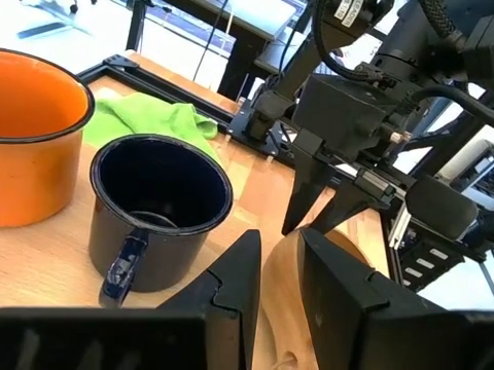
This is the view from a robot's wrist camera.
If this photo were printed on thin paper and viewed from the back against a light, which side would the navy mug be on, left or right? right
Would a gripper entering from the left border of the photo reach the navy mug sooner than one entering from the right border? yes
